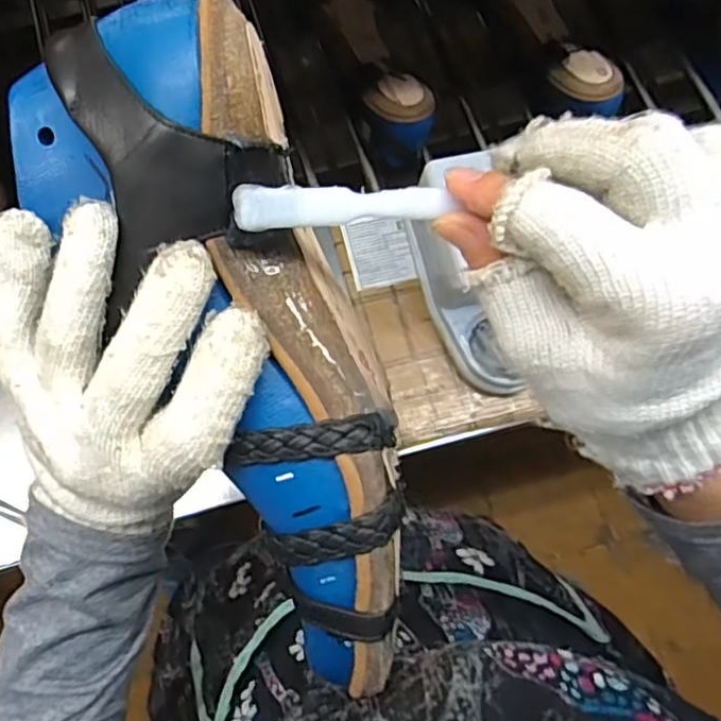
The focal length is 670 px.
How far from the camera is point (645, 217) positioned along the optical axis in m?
0.21

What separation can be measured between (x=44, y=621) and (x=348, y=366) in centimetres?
18.7

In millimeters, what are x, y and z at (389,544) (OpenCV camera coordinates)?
(7, 60, 232)

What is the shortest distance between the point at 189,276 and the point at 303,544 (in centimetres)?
9.7

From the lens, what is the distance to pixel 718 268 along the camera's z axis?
0.21m

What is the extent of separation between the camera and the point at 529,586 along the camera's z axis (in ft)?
1.45

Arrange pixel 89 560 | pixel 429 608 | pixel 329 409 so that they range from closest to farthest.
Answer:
1. pixel 329 409
2. pixel 89 560
3. pixel 429 608

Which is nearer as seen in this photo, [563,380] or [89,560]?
[563,380]

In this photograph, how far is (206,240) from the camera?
21.4 cm

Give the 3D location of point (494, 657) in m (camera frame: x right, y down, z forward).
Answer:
(0.045, 0.105, 0.259)

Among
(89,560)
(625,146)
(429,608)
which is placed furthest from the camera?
(429,608)

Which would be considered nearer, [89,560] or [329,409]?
[329,409]

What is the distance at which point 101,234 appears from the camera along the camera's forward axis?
20.8 centimetres

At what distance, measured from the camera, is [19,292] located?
0.727 feet

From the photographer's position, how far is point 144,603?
32.0 cm

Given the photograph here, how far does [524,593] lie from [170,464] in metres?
0.28

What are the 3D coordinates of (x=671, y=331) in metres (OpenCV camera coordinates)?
(0.087, -0.009, 0.207)

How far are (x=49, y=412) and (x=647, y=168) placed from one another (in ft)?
0.68

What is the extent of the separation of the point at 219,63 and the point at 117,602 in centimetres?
23.6

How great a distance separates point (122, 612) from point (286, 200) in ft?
0.69

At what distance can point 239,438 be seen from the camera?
0.744 ft

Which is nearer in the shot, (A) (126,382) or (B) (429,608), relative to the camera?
(A) (126,382)

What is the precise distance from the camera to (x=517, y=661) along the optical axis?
258 mm
